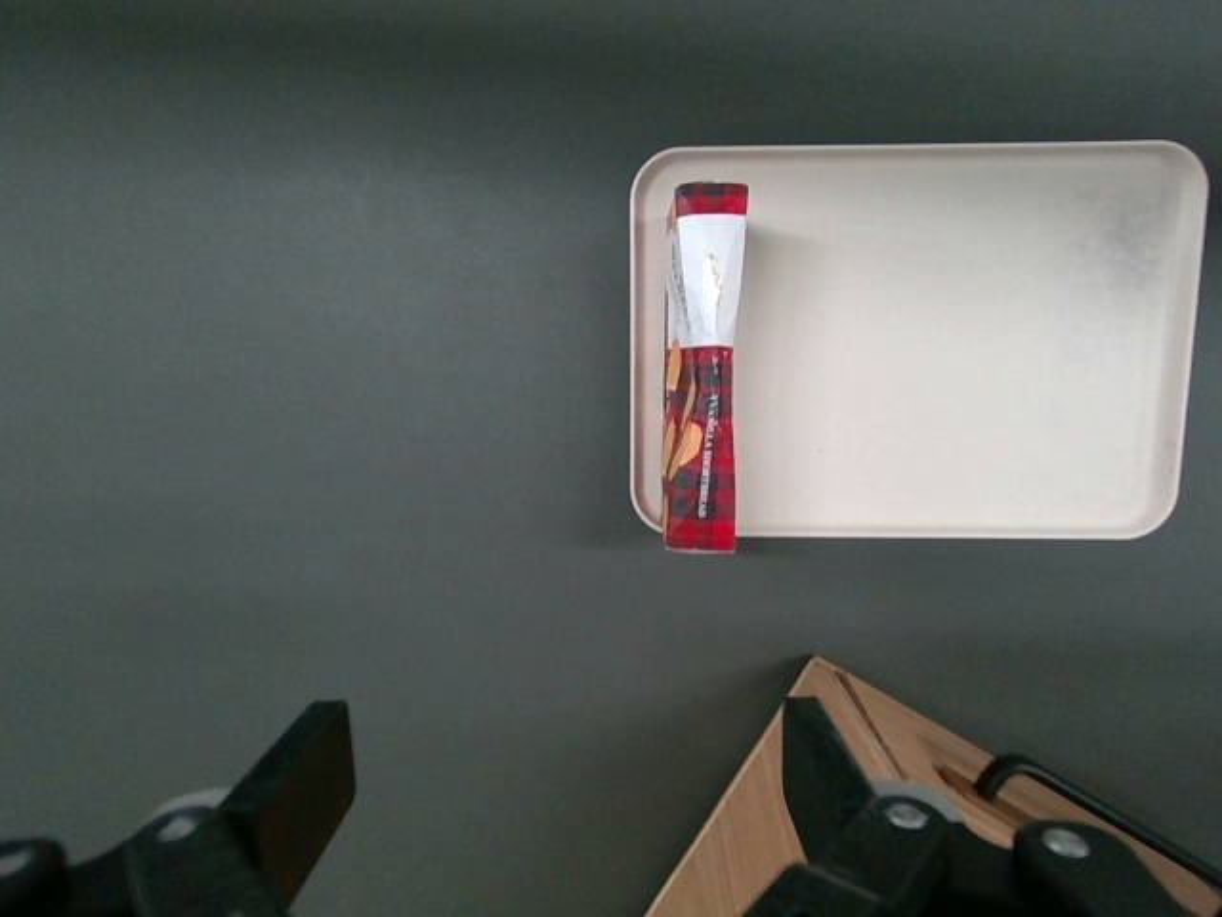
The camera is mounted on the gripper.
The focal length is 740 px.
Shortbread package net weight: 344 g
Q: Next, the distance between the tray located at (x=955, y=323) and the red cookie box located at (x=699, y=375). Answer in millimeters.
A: 190 mm
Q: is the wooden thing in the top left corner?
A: No, it's at the bottom right.
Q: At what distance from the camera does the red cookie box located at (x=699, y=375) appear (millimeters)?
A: 461 mm
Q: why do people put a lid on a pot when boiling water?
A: A lid traps heat so the water boils faster.
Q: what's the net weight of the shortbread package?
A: 344 g
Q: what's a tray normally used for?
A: It's normally used for carrying or holding items such as food.
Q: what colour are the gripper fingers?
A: The gripper fingers are black.
